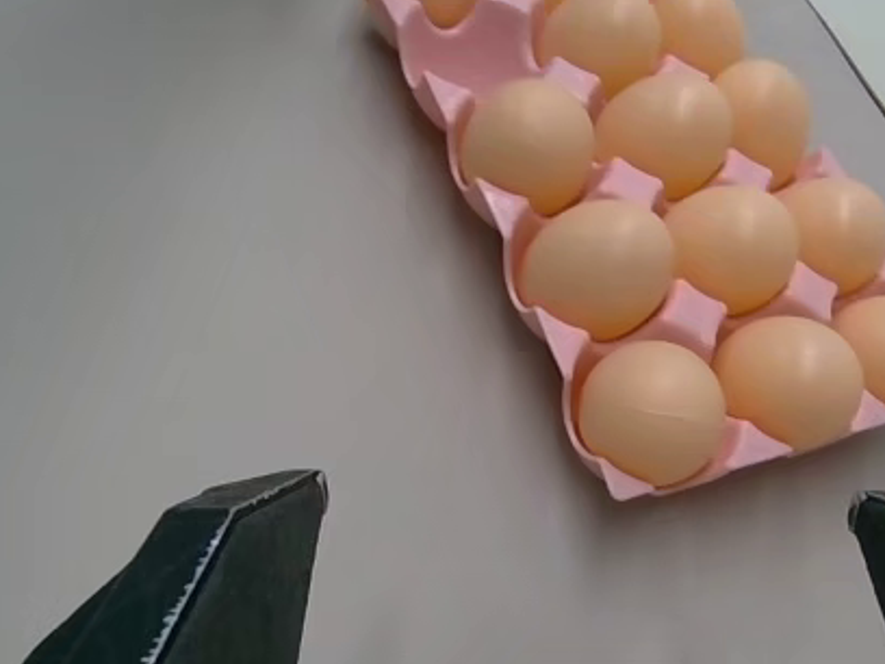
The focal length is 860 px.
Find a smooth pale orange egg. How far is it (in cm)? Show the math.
Position in the image: (734, 233)
Endpoints: (716, 188), (756, 307)
Size in the image = sqrt((756 - 716)**2 + (307 - 188)**2) = 126 px
Actual size ~ 3.8 cm
Depth = focal length * actual size / size in the image = 860 * 3.8 / 126 = 25.9 cm
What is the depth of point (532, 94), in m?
0.245
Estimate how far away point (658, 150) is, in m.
0.264
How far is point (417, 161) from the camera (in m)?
0.289
